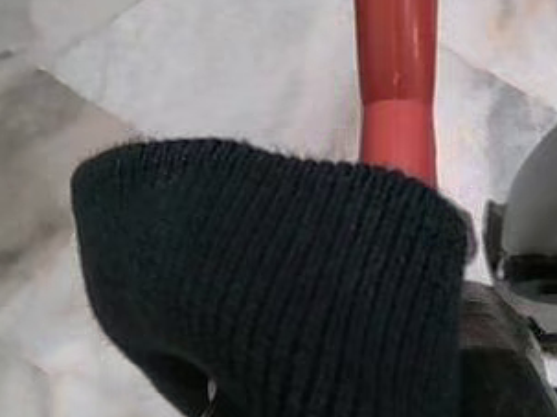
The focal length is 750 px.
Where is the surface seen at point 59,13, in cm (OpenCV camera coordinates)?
(-30.5, -27.0, 107.4)

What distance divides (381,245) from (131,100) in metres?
0.981

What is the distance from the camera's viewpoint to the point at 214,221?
2.51 inches

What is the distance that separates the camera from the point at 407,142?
0.090m

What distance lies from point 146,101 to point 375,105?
939mm

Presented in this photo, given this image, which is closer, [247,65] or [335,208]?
[335,208]

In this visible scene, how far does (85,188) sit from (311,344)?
0.031 m

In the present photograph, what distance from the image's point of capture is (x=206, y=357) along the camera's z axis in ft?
0.203

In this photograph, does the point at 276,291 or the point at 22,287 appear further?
the point at 22,287

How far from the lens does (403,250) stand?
0.060 meters

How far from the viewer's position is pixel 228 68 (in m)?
1.010

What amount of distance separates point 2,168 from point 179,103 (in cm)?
24.5

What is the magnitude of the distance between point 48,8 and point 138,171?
3.582ft

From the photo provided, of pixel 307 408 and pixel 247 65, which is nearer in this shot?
pixel 307 408

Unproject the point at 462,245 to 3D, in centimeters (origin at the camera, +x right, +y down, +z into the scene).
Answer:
(1.6, 0.3, 6.4)

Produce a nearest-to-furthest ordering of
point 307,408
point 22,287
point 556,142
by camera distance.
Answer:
point 307,408, point 556,142, point 22,287

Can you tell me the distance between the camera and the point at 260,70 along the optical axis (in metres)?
1.004

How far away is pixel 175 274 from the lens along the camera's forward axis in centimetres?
6.4

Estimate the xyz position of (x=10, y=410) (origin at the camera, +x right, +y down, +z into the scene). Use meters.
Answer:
(-0.319, 0.241, 0.875)

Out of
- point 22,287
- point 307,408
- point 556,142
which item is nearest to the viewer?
point 307,408

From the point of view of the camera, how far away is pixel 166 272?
6.4 cm

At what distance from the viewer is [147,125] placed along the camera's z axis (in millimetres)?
991
